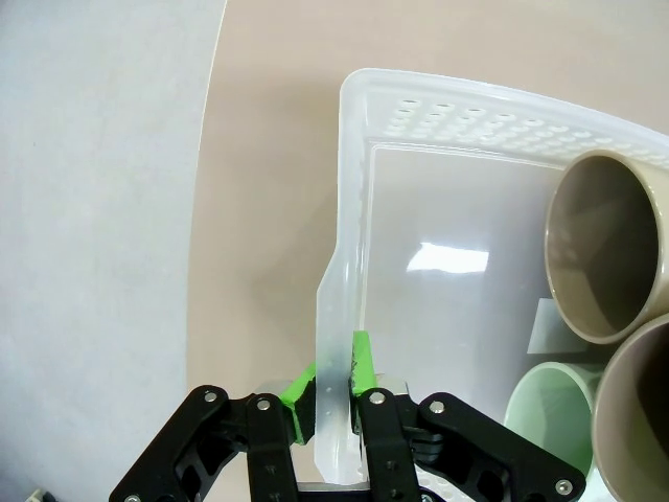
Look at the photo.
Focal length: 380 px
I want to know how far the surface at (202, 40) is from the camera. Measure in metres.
0.994 m

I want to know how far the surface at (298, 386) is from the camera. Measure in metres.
0.132 m

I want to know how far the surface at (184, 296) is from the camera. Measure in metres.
1.188 m

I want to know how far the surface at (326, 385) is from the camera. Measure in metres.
0.139 m

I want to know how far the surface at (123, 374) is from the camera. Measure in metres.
1.310 m

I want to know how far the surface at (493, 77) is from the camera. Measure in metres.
0.185 m

